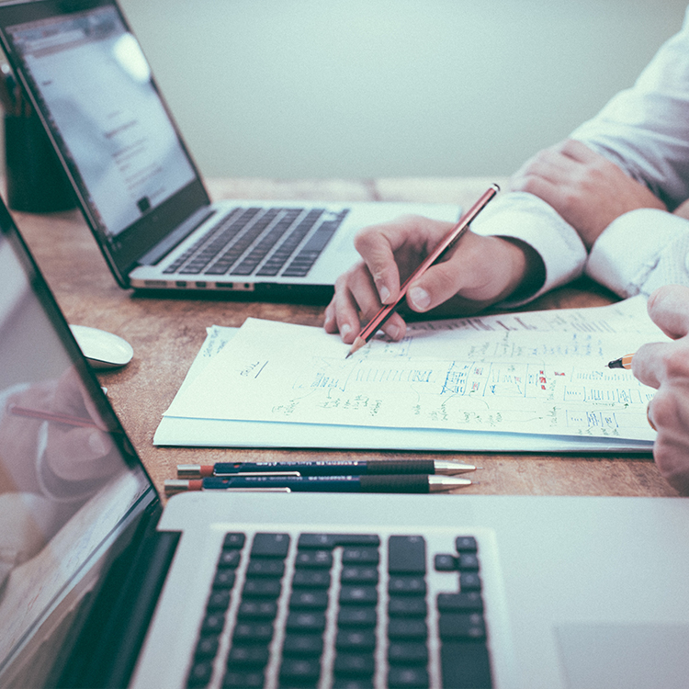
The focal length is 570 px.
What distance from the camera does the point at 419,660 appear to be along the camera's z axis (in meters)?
0.23

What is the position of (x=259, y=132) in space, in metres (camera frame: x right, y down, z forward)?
(-0.27, -0.67, 1.80)

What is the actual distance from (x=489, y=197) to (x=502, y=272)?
0.26 feet

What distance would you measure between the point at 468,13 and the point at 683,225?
4.10 ft

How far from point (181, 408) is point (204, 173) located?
5.25 ft

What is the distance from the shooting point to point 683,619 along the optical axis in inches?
10.3

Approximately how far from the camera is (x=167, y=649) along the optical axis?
25cm

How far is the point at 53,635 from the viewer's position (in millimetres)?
252

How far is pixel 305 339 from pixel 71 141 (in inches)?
13.1

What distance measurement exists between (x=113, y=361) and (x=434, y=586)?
0.35 m

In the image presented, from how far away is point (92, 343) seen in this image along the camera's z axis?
51 centimetres

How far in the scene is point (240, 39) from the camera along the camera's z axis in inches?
66.2

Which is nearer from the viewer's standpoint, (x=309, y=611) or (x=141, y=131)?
(x=309, y=611)

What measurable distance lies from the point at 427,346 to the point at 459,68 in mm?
1411

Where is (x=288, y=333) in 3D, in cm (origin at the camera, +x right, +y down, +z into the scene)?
(-5, -1, 54)

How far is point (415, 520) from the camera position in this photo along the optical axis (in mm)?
301

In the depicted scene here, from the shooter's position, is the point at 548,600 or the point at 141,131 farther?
the point at 141,131

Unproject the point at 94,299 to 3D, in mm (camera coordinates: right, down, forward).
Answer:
(-287, -51, 657)

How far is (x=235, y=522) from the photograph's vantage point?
1.00 ft

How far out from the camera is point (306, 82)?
1716mm

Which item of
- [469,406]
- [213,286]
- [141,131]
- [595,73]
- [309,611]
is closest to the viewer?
[309,611]

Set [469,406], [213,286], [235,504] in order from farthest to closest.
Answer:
[213,286] → [469,406] → [235,504]

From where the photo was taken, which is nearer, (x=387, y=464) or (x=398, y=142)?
(x=387, y=464)
